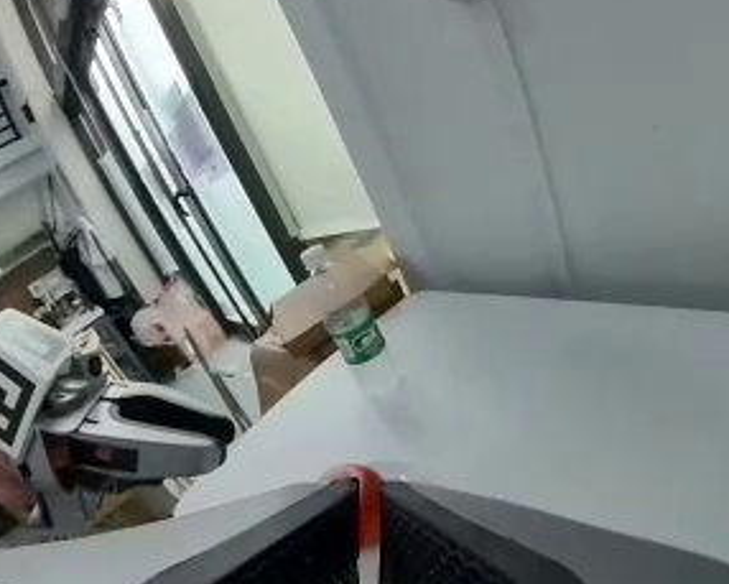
> How much farther into the scene does point column 156, row 146 lie than point column 358, row 167? Round it. Answer in a sentence.
The gap is 126 centimetres.
> From where this photo was taken, how far away is point column 398, row 304? Round it. Answer in a sentence.
Its depth is about 76 centimetres.
> Out of point column 452, row 419 and point column 449, row 47, which one is the farther away? Answer in a sentence.
I think point column 449, row 47.
> Which of point column 503, row 197 and point column 577, row 348 is the camera farther from? Answer in a sentence.
My answer is point column 503, row 197.
> How far do you reckon point column 577, row 348 is from point column 503, row 197? Round it. Tell me briefly.
roughly 28 centimetres
